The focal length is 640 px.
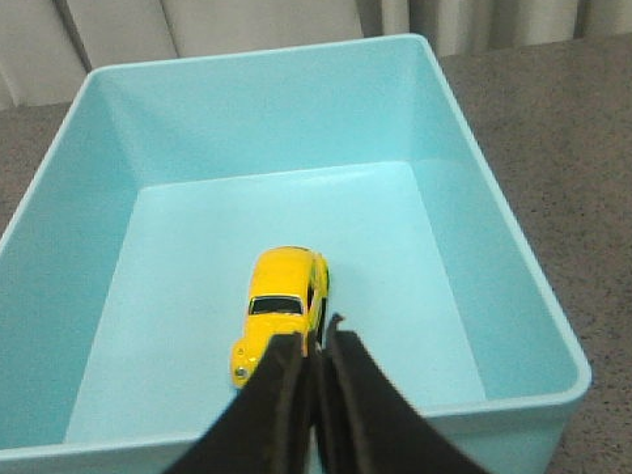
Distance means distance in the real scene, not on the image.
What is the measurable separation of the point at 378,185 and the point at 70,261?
0.758ft

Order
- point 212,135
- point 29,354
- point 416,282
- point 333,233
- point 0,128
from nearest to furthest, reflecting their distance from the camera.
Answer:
point 29,354
point 416,282
point 333,233
point 212,135
point 0,128

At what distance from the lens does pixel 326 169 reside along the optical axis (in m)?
0.512

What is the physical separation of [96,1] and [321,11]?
20.9cm

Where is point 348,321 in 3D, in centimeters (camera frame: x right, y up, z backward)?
(2.0, -5.1, -38.5)

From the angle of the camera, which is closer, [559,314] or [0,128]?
[559,314]

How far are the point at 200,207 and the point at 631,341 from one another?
0.990 ft

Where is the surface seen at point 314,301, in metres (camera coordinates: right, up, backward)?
(-0.001, -0.037, -0.364)

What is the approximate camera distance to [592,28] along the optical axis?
700 mm

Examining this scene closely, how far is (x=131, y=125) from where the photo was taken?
0.476 m

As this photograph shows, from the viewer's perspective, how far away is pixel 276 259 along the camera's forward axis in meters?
0.372

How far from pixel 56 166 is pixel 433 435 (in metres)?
0.337

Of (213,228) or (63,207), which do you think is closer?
(63,207)

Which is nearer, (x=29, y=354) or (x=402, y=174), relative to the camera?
(x=29, y=354)

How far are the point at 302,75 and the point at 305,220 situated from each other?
105 mm

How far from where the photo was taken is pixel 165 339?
0.384 m

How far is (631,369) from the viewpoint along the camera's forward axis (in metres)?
0.344

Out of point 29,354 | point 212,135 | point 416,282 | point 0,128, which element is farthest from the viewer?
point 0,128

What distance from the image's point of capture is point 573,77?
607 mm

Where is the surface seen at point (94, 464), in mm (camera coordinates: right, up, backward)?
(-74, -76, -218)

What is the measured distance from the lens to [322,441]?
0.112 meters

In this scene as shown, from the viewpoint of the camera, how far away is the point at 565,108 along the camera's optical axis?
0.565 m

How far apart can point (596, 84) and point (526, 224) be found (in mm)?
227
